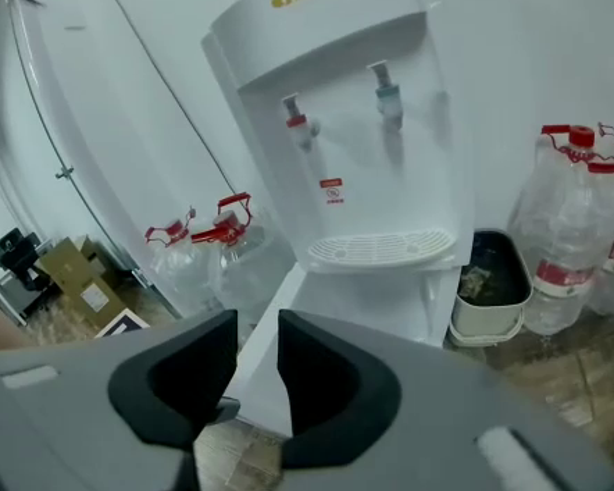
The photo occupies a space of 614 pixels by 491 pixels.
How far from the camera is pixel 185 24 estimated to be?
0.998 feet

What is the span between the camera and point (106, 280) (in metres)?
1.33

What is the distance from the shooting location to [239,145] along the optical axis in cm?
52.9

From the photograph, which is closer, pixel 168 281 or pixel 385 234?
pixel 385 234

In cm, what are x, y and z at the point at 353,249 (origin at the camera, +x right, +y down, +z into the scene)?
(7.5, 0.7, 34.5)

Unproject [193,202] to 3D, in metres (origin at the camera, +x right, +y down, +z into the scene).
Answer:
(-0.426, -0.156, 0.704)

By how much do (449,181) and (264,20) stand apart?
0.30 m

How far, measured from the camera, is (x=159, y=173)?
649mm

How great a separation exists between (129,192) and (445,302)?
38.14 inches

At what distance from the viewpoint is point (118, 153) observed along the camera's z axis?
0.50 metres

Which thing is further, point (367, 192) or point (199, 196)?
point (199, 196)

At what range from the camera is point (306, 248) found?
0.39 metres

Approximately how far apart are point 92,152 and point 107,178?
10.8cm

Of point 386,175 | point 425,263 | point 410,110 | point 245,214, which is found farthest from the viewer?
point 245,214

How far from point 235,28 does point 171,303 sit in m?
0.91

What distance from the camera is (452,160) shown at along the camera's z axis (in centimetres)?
23.0

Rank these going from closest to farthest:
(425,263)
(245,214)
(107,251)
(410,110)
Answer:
(410,110) → (425,263) → (245,214) → (107,251)

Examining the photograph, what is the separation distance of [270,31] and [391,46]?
136 mm

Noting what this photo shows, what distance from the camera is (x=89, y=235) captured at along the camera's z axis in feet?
4.01

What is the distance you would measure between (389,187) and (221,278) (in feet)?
1.29

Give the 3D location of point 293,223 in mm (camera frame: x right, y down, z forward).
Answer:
(-22, -38, 358)

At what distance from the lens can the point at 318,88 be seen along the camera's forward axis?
0.22 m

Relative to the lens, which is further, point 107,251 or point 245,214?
point 107,251
